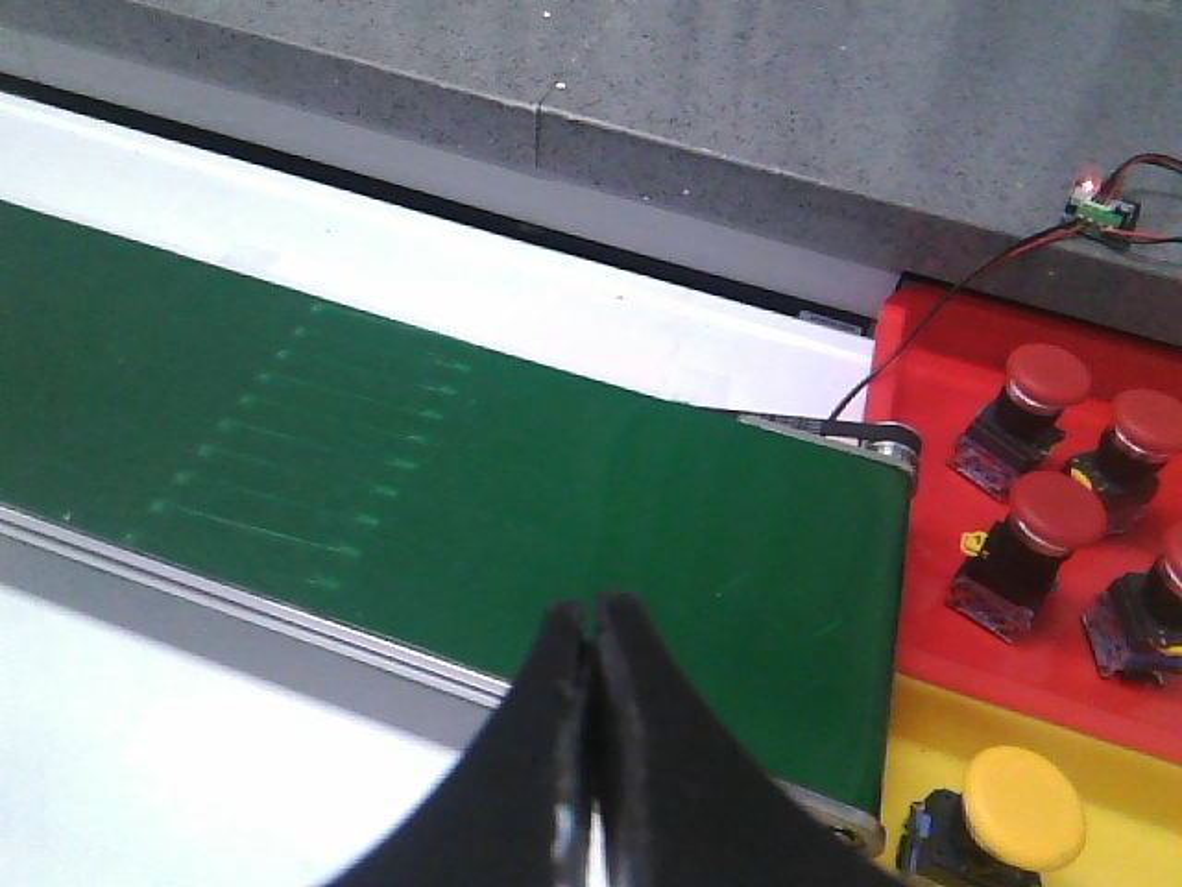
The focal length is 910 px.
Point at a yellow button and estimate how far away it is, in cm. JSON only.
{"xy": [1024, 812], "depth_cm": 28.4}
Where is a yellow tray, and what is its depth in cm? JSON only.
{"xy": [1131, 789], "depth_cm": 35.8}
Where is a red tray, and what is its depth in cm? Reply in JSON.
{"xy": [946, 377], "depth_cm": 52.5}
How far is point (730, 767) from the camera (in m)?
0.075
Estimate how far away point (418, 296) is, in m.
0.535
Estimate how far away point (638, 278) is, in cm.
56.3
